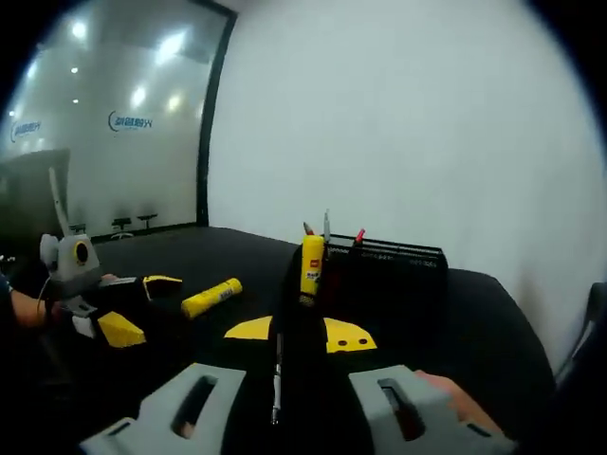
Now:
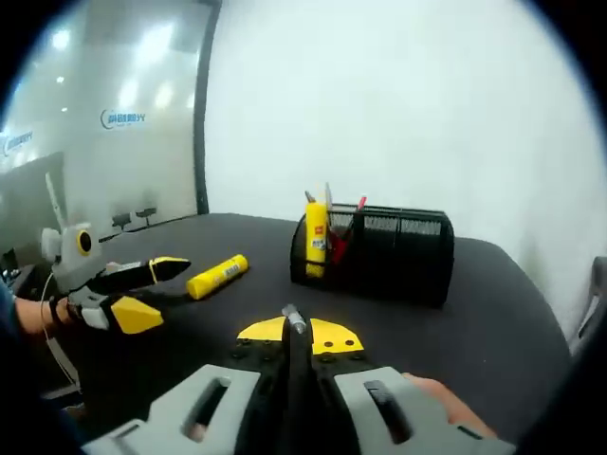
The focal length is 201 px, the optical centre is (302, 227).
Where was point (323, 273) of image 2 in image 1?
[316, 302]
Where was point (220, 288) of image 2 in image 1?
[213, 309]
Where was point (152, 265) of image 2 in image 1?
[146, 283]
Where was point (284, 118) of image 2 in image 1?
[289, 140]
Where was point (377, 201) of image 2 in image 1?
[375, 231]
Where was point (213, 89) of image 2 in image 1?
[222, 102]
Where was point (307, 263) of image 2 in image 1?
[301, 295]
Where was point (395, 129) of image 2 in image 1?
[398, 158]
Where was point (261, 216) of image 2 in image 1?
[259, 235]
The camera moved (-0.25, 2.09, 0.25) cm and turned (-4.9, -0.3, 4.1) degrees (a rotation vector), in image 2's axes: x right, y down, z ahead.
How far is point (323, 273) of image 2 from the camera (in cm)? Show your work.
In image 1: (316, 302)
Lens distortion: small
Corrected for the turn = (316, 302) rotated by (4.9, 0.3, -4.1) degrees = (321, 282)
Disparity in y = 282 - 273 = 9 px, too small to triangulate
Depth ≈ 29.8 cm
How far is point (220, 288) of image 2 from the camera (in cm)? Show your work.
In image 1: (213, 309)
Lens distortion: too large to triangulate
Depth ≈ 27.7 cm
